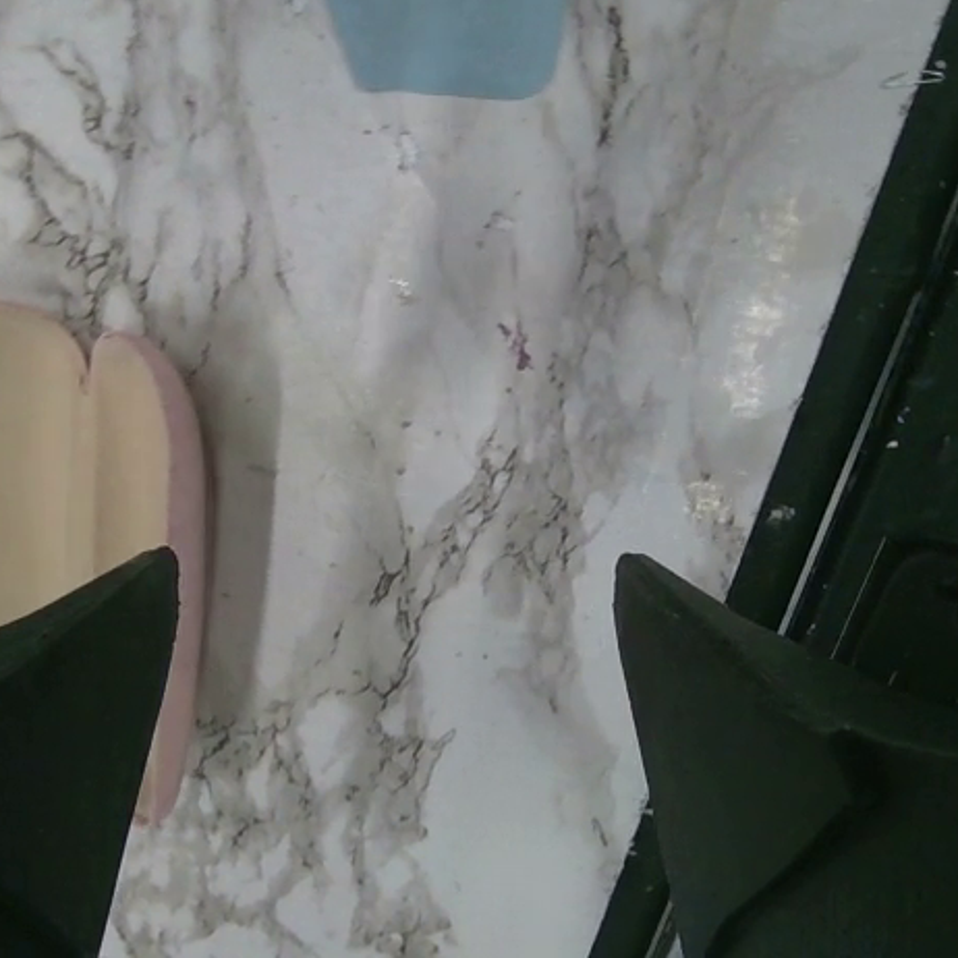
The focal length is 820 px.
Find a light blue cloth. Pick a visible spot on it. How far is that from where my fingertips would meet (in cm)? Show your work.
Where the fingertips would meet: at (395, 573), depth ≈ 14.9 cm
Light blue cloth: at (463, 30), depth ≈ 19.5 cm
Forward = object depth - fingertip depth = 19.5 - 14.9 = 4.6 cm
Right of the fingertips ≈ 1.4 cm
Down from the fingertips ≈ -12.5 cm
Distance = √(forward² + right² + down²) = √(4.6² + 1.4² + (-12.5)²) = 13.4 cm
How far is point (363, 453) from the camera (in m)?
0.243
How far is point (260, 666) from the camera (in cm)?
28.1
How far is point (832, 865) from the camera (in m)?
0.069
